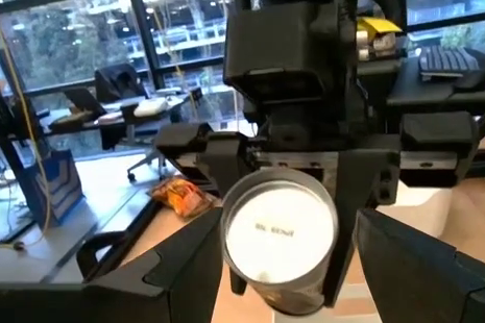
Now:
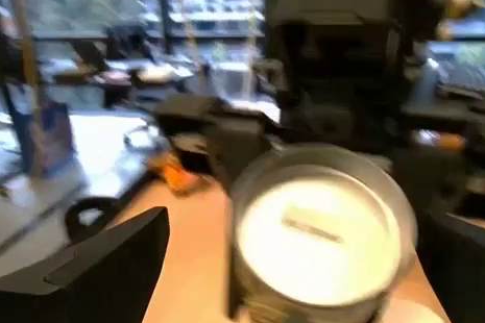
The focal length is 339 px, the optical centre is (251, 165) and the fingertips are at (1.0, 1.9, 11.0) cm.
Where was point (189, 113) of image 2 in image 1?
[180, 142]
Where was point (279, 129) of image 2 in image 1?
[256, 142]
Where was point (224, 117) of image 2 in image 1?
[209, 140]
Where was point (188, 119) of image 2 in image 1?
[180, 147]
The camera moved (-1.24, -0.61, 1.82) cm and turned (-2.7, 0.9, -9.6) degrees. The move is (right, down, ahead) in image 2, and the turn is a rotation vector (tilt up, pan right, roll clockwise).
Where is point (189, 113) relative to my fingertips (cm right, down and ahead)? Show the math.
Same point in image 1: (180, 142)
Lens distortion: small
Corrected for the turn = (180, 142) rotated by (2.7, -0.9, 9.6) degrees = (180, 114)
Parallax in x = 180 - 189 = -9 px, too small to triangulate
Depth ≈ 16.7 cm
Right of the camera = (x - centre x) · depth / focal length = (189 - 251) · 16.7 / 339 = -3.1 cm
Down from the camera = (y - centre y) · depth / focal length = (113 - 165) · 16.7 / 339 = -2.6 cm
Offset = (right, down, depth) - fingertips = (-3.1, -2.6, 16.7) - (1.0, 1.9, 11.0) = (-4.1, -4.5, 5.7) cm
If I closed now, would that point be between the fingertips? no
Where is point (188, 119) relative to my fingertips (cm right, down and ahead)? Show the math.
Same point in image 1: (180, 147)
Lens distortion: small
Corrected for the turn = (180, 147) rotated by (2.7, -0.9, 9.6) degrees = (179, 119)
Parallax in x = 179 - 188 = -9 px, too small to triangulate
Depth ≈ 16.9 cm
Right of the camera = (x - centre x) · depth / focal length = (188 - 251) · 16.9 / 339 = -3.1 cm
Down from the camera = (y - centre y) · depth / focal length = (119 - 165) · 16.9 / 339 = -2.3 cm
Offset = (right, down, depth) - fingertips = (-3.1, -2.3, 16.9) - (1.0, 1.9, 11.0) = (-4.1, -4.2, 5.9) cm
If I closed now, would that point be between the fingertips? no
